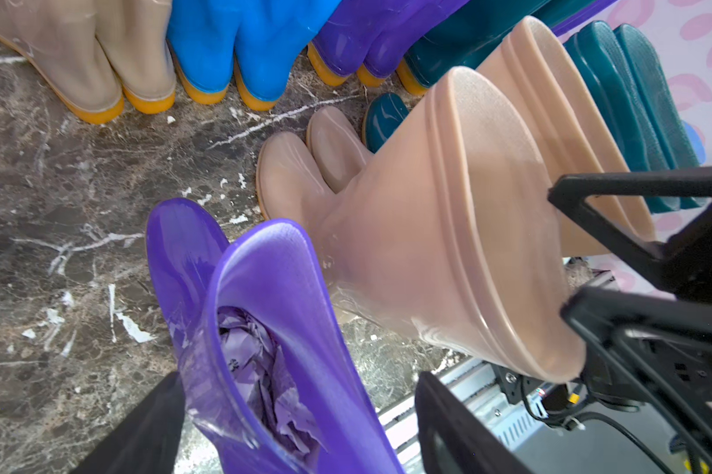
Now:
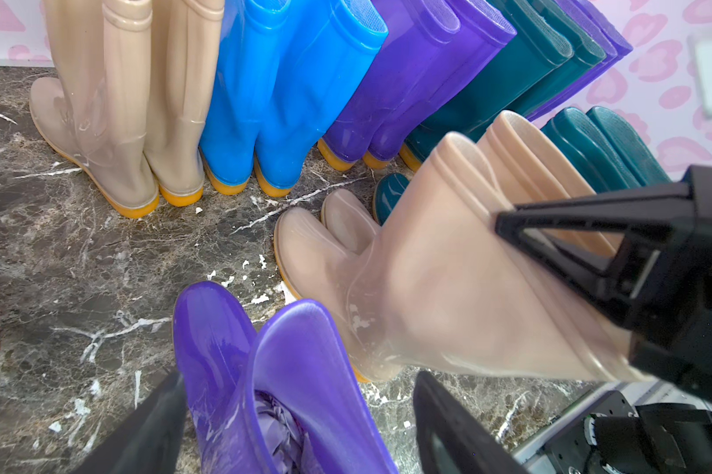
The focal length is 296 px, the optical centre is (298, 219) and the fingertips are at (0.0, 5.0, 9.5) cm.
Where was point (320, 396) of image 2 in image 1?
[294, 318]
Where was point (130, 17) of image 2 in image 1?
out of view
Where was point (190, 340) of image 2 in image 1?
[164, 256]
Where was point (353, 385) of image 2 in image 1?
[328, 312]
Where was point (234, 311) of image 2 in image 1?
[211, 230]
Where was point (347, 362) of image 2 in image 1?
[323, 287]
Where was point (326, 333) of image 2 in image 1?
[303, 257]
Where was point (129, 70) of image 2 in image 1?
out of view
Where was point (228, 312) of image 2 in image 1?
[204, 231]
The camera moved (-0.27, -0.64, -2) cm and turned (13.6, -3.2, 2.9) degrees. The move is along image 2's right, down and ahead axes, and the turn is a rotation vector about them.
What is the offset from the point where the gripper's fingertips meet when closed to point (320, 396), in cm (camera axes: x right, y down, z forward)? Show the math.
Match in image 1: (294, 318)
Lens distortion: small, but non-square pixels can throw off triangulation
Depth by eye ≈ 14.0 cm
Right of the camera ≈ 1.1 cm
Down from the camera ≈ 7.9 cm
From the fingertips = (right, down, depth) - fingertips = (1.1, 7.9, 14.0) - (0.0, 5.0, 9.5) = (1.1, 2.9, 4.5) cm
Between the fingers? no
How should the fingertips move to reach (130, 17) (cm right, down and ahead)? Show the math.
Match in image 1: out of view, so can't triangulate
Depth by eye ≈ 18.8 cm
Right of the camera ≈ -10.6 cm
Down from the camera ≈ -12.1 cm
From the fingertips = (right, down, depth) - fingertips = (-10.6, -12.1, 18.8) - (0.0, 5.0, 9.5) = (-10.6, -17.1, 9.3) cm
Between the fingers? no
